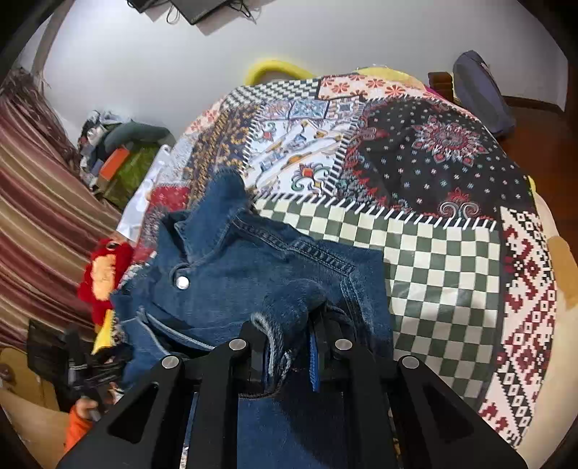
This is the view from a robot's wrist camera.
Depth order question: does point column 119, row 218 come after point column 223, row 229 going away from the camera?

yes

how far between point column 426, row 141 and point column 341, row 112
Use centimeters. Spell it out.

eighteen centimetres

What's the depth of point column 306, row 105 in this frame, in centimeters? Spell it out.

thirty-eight centimetres

Find the depth of point column 426, row 141. Use centimeters. Spell it out.

twenty-two centimetres

How far does point column 341, row 112 lie from the point of view of this shot, in centimeters? Spell it out.

thirty-four centimetres

So how far is point column 240, row 121 from point column 119, row 218, in centimeters? Spell it out.

one hundred sixty-five centimetres

Tell me the distance from the camera to point column 240, row 121. Use centimeters. Spell it out.

forty-one centimetres

In three-dimensional space, how far apart are point column 306, row 105 and point column 367, row 80, in centimeters? Spell it out.

fourteen centimetres

